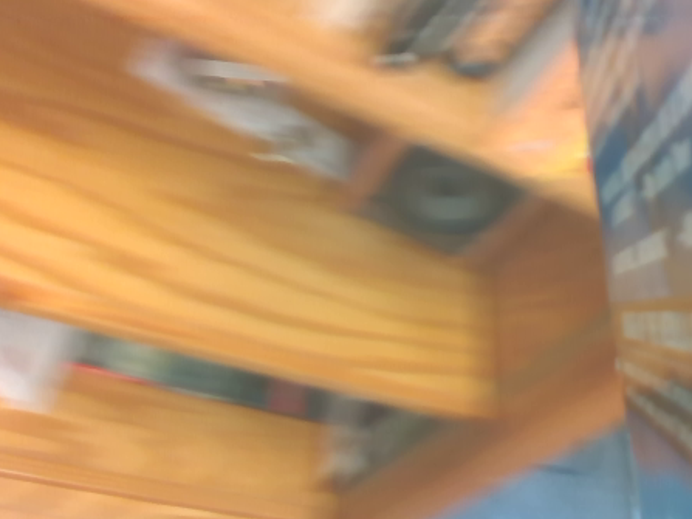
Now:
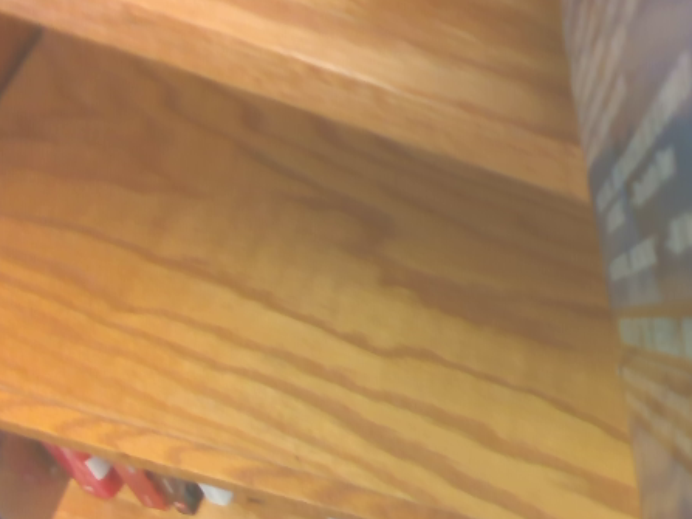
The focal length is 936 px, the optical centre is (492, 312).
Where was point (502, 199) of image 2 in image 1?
[48, 20]
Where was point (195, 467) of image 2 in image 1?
out of view
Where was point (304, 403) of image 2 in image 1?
out of view
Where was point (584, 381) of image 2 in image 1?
[119, 179]
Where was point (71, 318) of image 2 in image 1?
out of view
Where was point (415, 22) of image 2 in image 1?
out of view
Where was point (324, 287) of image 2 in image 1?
out of view
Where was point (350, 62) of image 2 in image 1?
out of view
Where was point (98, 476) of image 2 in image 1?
out of view
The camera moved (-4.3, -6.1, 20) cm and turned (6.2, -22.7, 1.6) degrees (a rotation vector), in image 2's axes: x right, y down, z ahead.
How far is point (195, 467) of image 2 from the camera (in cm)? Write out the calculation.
Match in image 1: out of view, so can't triangulate
Estimated depth ≈ 52.6 cm
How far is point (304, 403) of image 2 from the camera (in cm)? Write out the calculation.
Match in image 1: out of view, so can't triangulate
Estimated depth ≈ 56.2 cm
